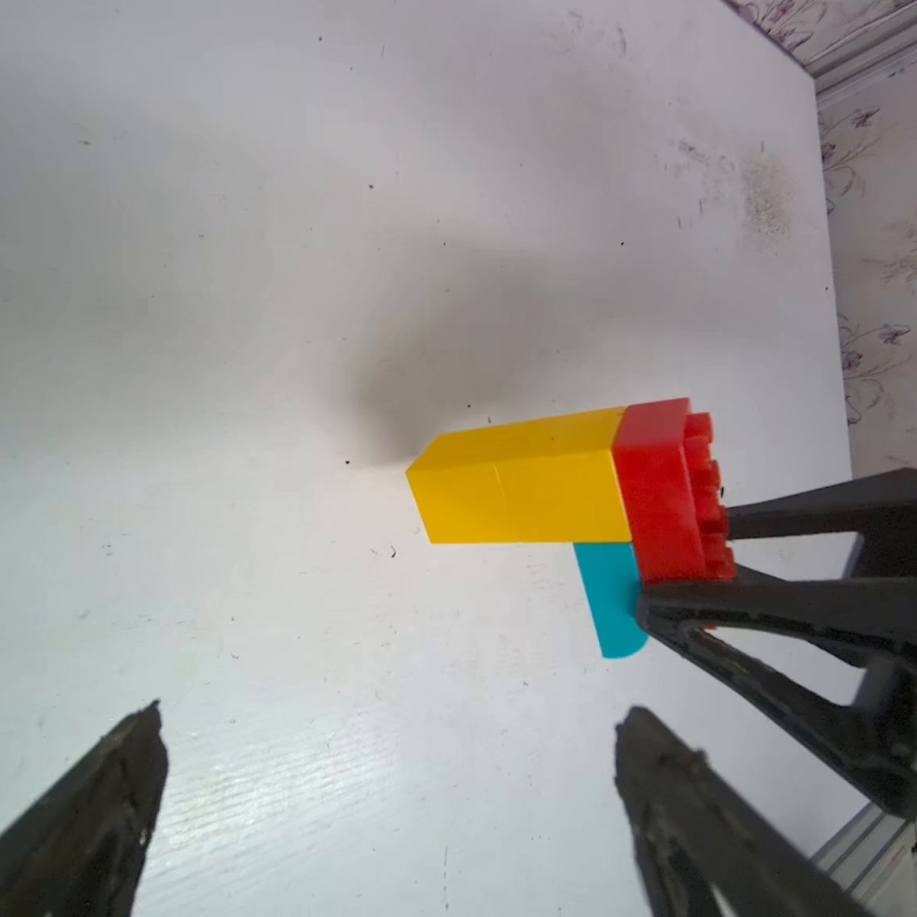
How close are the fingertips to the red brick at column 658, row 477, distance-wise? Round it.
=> 11 cm
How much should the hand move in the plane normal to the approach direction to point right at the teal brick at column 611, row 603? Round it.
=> 8 cm to the right / 5 cm down
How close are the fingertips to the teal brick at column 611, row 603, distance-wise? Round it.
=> 13 cm
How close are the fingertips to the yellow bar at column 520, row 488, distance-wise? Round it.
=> 11 cm
